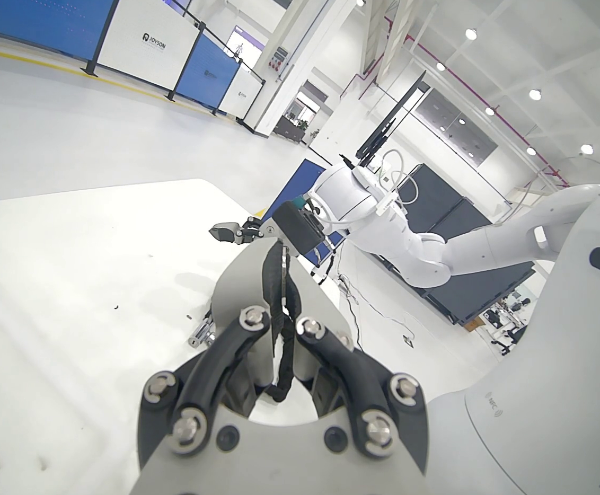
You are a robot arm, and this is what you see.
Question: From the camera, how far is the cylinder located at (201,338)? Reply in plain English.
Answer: Estimated at 0.35 metres.

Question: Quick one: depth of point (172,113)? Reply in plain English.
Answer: The camera is 3.37 metres from point (172,113).

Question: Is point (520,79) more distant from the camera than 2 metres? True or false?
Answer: true

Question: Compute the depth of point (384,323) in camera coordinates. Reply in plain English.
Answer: That's 2.58 metres.

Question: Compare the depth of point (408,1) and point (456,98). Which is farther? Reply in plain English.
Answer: That's point (456,98).

